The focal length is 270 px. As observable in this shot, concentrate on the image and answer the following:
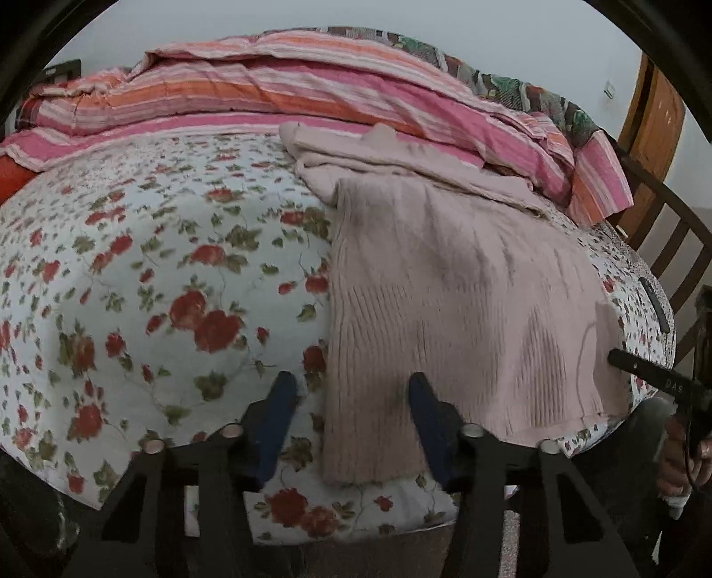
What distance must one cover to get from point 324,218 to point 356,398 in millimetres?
120

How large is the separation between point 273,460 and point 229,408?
51 mm

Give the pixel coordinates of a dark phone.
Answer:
[654,305]

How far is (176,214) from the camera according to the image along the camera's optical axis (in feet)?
0.510

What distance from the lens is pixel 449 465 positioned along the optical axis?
65 mm

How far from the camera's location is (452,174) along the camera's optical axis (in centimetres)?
29.4

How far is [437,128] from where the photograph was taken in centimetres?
45.5

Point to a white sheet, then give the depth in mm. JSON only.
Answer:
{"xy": [147, 276], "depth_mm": 122}

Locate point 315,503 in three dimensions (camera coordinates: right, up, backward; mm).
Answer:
(-17, -90, -103)

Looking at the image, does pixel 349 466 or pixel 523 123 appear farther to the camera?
pixel 523 123

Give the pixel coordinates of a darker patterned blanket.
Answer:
[512,89]

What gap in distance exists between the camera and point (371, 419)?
0.117 metres

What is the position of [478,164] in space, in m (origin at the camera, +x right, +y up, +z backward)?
(0.280, 0.321, -0.499)

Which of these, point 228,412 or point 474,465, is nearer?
point 474,465

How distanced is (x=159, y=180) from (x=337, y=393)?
253 millimetres

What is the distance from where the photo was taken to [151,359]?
107 mm

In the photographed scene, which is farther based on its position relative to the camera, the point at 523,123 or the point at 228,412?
the point at 523,123

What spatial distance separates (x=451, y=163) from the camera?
1.334 ft

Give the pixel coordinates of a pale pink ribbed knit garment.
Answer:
[450, 285]

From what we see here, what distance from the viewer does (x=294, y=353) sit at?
125 mm
